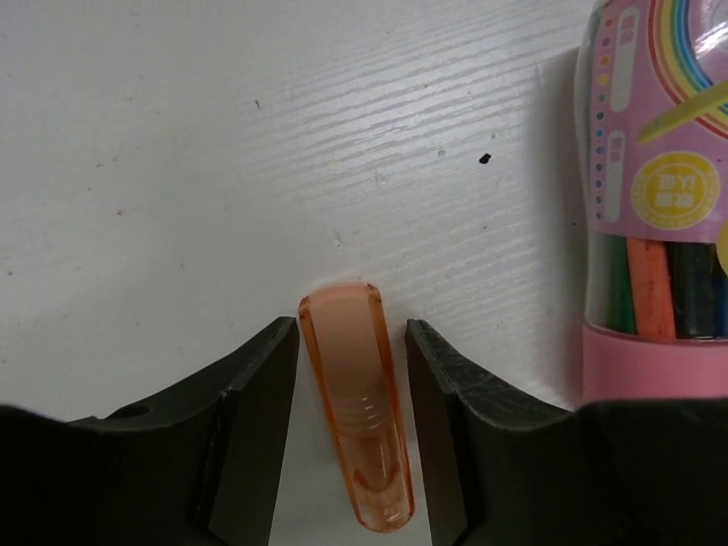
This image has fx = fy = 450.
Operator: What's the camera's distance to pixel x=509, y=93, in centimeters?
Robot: Around 14.6 cm.
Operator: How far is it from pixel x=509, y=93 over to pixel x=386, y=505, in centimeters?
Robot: Around 14.3 cm.
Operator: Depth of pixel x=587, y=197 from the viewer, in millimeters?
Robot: Around 133 mm.
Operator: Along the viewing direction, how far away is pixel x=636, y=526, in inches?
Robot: Around 1.2 in.
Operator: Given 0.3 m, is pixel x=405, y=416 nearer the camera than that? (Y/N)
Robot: Y.
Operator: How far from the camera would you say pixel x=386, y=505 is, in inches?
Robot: Around 5.8 in.
